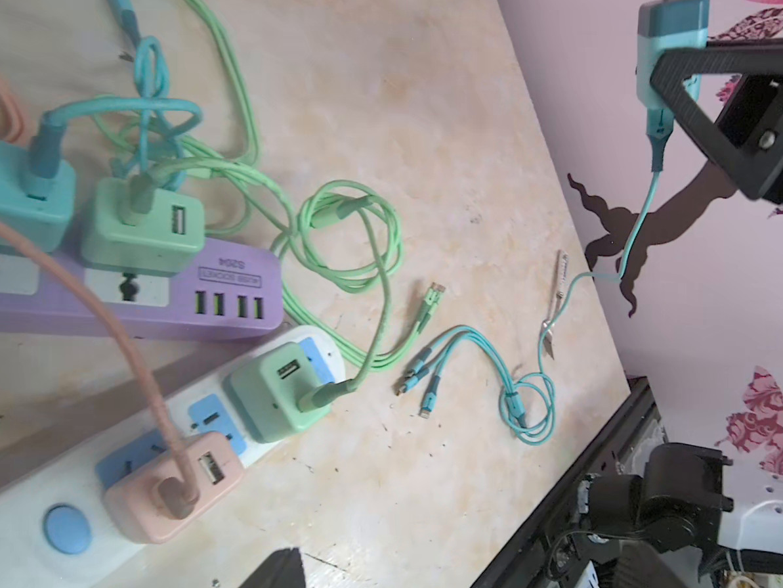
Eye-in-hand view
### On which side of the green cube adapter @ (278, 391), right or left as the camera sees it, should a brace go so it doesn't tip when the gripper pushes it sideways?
Left

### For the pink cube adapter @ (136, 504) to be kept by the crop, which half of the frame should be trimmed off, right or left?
Right

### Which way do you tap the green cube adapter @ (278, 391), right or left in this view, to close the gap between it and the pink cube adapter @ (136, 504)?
Left

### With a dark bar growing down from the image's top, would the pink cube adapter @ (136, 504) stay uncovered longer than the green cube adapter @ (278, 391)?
Yes

